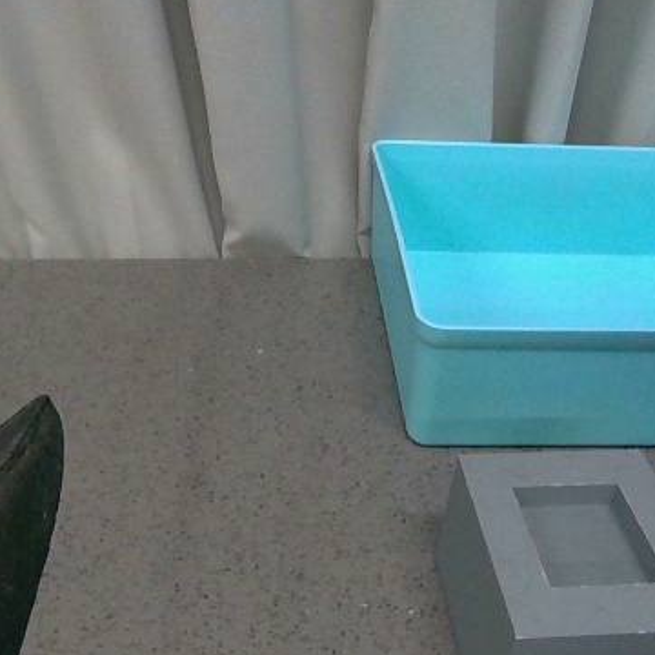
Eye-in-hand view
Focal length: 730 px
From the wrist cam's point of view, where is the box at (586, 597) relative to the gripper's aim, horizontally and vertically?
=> Right by 10.7 cm / down by 18.3 cm.
